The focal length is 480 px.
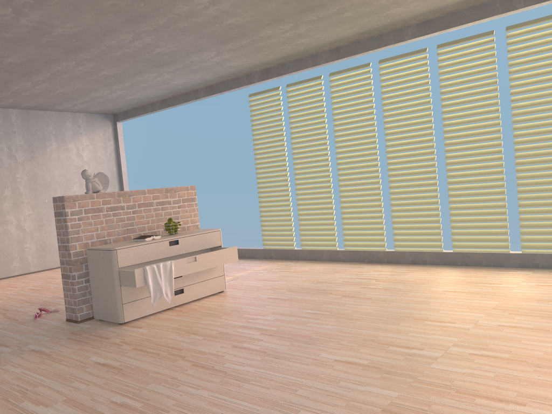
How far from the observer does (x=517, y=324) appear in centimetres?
291

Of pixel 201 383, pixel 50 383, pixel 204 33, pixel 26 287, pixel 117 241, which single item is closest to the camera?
pixel 201 383

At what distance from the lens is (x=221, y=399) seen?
226 centimetres

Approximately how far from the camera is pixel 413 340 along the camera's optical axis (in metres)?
2.79

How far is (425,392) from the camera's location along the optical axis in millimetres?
2134

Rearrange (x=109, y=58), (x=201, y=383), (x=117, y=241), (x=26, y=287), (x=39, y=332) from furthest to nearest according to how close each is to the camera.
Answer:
(x=26, y=287), (x=109, y=58), (x=117, y=241), (x=39, y=332), (x=201, y=383)

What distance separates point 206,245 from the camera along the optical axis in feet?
14.6

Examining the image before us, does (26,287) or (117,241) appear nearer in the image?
(117,241)

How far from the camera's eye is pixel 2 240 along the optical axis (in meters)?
6.90

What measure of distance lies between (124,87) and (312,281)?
3.75 meters

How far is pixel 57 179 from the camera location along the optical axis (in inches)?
298

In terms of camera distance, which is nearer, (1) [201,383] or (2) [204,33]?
(1) [201,383]

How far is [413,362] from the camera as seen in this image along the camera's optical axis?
2477 millimetres

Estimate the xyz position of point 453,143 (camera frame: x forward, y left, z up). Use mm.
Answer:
(4749, -1764, 629)

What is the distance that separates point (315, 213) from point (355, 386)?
372 cm

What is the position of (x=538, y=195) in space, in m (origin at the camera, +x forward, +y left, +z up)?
(4.33, -2.38, 0.11)

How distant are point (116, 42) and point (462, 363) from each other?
4018 millimetres

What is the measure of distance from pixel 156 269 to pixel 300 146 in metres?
2.80

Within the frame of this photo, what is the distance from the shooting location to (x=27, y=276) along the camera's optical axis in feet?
22.6

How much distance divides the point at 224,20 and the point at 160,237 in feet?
6.58

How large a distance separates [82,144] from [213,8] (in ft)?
15.9

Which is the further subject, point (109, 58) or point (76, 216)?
point (109, 58)

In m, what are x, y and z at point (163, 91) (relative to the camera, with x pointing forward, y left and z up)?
(6.87, 1.61, 1.66)
